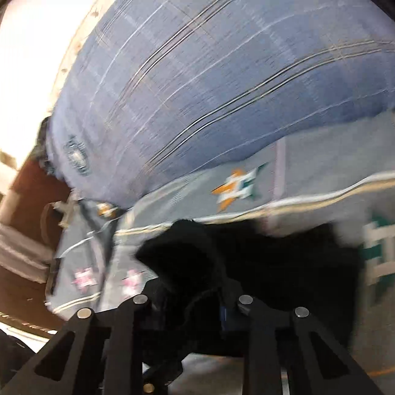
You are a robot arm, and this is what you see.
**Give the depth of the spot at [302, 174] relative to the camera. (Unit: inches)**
9.1

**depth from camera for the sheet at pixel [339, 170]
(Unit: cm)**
18.9

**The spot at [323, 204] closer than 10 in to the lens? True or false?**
true

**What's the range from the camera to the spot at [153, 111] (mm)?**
347

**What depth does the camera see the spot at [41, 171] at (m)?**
0.675

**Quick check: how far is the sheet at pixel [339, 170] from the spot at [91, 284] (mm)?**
686

